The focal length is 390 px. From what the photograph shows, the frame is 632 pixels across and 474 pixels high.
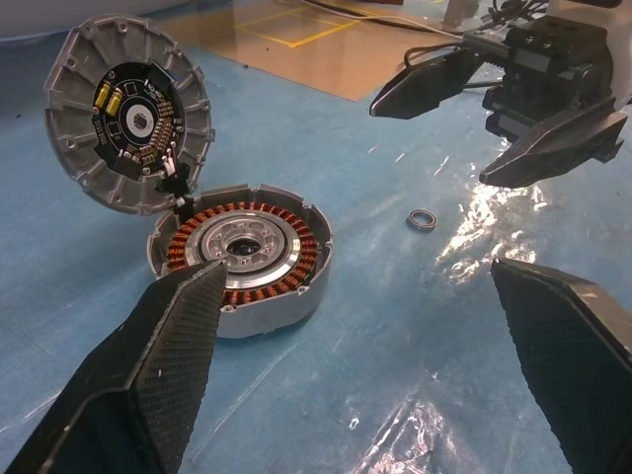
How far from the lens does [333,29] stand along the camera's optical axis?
634mm

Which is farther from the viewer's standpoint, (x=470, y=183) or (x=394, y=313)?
(x=470, y=183)

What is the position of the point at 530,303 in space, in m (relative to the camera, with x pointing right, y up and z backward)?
(0.047, -0.014, -0.085)

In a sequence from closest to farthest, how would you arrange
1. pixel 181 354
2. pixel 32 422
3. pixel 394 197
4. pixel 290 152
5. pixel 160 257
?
pixel 181 354
pixel 32 422
pixel 160 257
pixel 394 197
pixel 290 152

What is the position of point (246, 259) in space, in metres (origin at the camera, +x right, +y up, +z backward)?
(-0.036, -0.010, -0.196)

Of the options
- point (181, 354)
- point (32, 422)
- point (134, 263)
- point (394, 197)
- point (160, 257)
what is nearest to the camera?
point (181, 354)

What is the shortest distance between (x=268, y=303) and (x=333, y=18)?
66.4 centimetres

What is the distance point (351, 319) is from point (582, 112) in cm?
15.5

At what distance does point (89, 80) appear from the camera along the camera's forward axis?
17.5 centimetres

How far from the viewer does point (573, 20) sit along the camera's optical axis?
0.199 meters

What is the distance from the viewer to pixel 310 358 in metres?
0.191

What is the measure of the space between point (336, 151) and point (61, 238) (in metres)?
0.219

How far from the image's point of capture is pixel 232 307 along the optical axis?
176mm

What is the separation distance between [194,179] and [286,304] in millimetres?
95

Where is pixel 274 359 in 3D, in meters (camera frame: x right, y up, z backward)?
(-0.021, -0.058, -0.189)

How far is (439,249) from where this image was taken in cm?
26.0

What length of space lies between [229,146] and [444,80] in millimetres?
189

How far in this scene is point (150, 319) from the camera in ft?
0.228

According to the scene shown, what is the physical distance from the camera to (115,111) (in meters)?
0.188

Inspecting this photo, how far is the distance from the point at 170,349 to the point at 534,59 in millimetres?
222

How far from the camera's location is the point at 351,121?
0.389 metres

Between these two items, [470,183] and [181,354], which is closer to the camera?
[181,354]

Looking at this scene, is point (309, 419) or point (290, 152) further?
point (290, 152)
